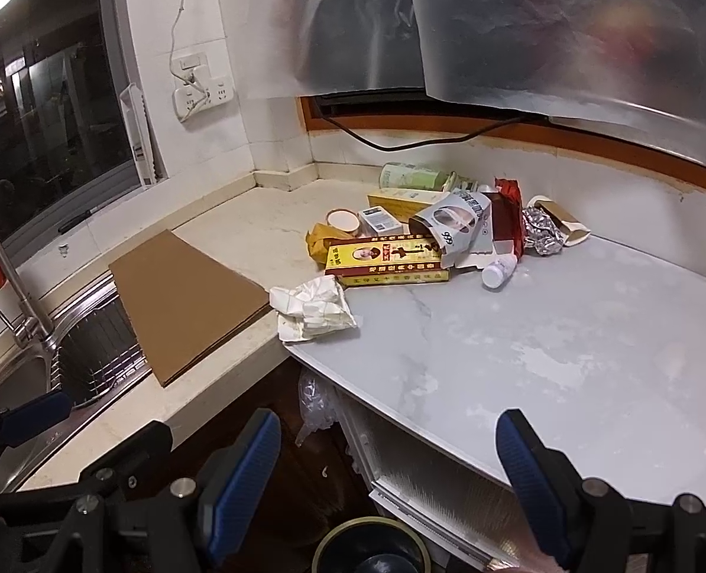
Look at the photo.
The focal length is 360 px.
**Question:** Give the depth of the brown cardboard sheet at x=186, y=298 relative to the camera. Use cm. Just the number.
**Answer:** 46.6

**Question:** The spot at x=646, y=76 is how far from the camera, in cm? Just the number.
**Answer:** 24.7

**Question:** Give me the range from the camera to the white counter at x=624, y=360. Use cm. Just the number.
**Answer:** 25.6

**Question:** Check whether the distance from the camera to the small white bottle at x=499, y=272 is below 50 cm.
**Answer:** Yes

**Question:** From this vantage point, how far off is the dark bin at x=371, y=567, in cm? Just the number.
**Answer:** 70.5

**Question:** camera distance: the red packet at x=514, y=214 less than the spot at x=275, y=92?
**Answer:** Yes

